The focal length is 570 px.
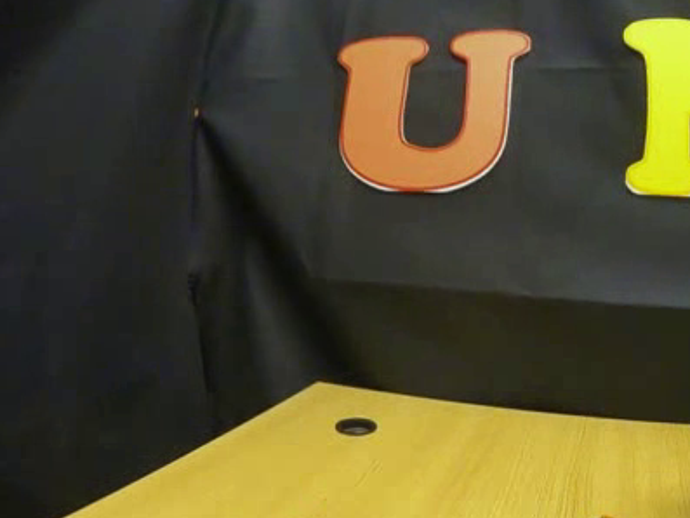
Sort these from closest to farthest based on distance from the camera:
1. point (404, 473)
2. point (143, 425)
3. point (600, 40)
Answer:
point (404, 473) → point (600, 40) → point (143, 425)

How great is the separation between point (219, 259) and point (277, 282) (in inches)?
4.24

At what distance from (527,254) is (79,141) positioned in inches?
27.10

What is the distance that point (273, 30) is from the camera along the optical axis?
2.853 ft

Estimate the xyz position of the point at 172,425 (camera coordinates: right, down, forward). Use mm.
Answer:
(-305, 309, 882)

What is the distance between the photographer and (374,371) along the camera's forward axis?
2.686ft

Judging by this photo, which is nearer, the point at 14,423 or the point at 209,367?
the point at 14,423

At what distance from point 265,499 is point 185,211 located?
22.64 inches

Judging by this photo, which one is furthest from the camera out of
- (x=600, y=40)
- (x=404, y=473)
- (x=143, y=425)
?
(x=143, y=425)

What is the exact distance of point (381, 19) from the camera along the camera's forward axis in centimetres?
81.2

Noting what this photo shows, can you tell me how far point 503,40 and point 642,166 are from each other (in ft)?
0.957

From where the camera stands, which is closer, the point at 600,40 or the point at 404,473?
the point at 404,473

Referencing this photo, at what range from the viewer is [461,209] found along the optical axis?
757 mm

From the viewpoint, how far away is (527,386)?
2.365 feet

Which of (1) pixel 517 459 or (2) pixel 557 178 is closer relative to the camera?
(1) pixel 517 459

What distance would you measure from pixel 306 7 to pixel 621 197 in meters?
0.619

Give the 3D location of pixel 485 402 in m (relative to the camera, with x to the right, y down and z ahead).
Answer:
(0.198, 0.233, 0.750)

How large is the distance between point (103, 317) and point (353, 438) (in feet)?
1.463

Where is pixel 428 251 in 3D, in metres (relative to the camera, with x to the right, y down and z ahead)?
(0.116, -0.013, 0.773)

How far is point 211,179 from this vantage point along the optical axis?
901 mm

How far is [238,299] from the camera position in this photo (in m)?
0.912

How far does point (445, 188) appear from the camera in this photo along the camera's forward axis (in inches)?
30.19

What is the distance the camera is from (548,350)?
70.4 cm
